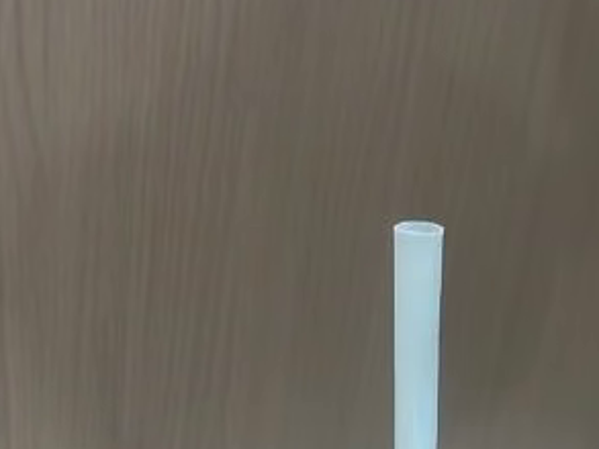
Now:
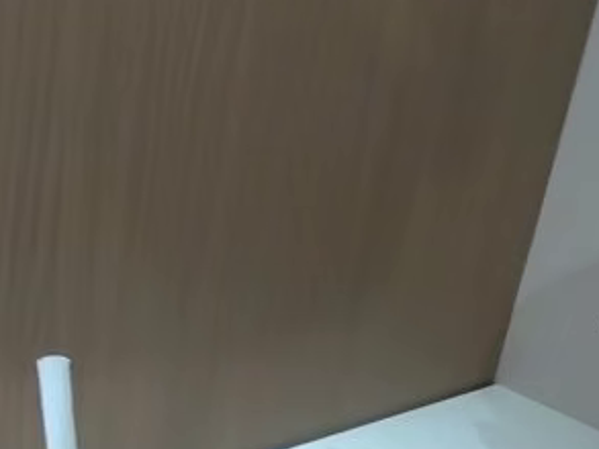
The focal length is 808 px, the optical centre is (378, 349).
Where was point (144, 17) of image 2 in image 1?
[310, 153]
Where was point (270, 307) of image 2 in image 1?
hidden
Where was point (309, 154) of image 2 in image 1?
[457, 256]
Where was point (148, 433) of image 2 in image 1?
out of view
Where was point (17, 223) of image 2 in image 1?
[193, 371]
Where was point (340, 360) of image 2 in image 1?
[481, 448]
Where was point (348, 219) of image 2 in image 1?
[491, 312]
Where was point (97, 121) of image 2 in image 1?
[266, 260]
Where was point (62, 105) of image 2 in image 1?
[235, 251]
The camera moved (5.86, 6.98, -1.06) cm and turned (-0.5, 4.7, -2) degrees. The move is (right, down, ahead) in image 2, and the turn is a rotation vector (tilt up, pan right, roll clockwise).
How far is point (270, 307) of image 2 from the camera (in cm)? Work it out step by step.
Match in image 1: hidden, so can't triangulate
Estimated depth: about 59.3 cm
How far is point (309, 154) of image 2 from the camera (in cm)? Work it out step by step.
Match in image 1: (457, 256)
Lens distortion: small
Without the rotation = (457, 256) rotated by (0.5, -4.7, 2) degrees = (394, 251)
Shift in y = 251 - 154 = 97 px
Pixels from centre = 251 - 349 = -98 px
Depth = (focal length * move down - pixels from centre * move ahead) / shift = (808 * 6.98 - (-98) * (-1.06)) / 97 = (5639.84 - 103.88) / 97 = 5535.96 / 97 = 57.1 cm
